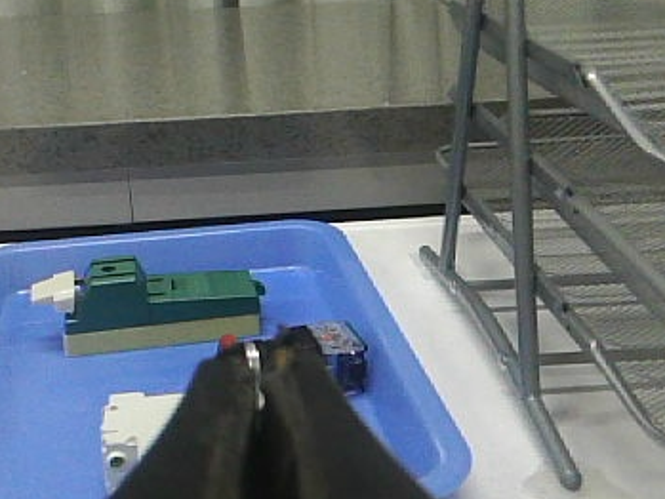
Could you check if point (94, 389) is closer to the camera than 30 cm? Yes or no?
no
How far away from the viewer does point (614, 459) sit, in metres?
From the lens, point (614, 459) is about 0.473 m away.
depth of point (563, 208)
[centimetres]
The estimated depth of point (563, 208) from the camera is 45.4 cm.
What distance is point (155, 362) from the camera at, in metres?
Looking through the camera, point (155, 362) is about 0.554 m away.
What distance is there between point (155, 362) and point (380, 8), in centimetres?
Point (155, 362) and point (380, 8) are 79.4 cm apart.
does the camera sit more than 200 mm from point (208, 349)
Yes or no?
yes
